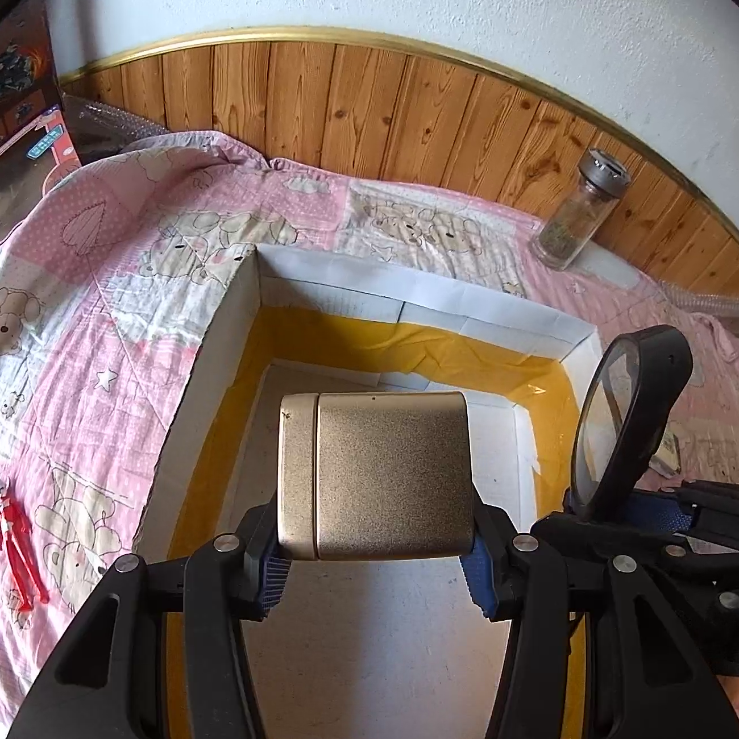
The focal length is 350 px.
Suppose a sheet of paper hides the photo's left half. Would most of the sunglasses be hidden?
no

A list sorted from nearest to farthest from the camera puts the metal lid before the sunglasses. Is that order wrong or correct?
wrong

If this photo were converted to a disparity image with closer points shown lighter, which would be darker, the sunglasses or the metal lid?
the metal lid

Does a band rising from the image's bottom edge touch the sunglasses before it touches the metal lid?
yes

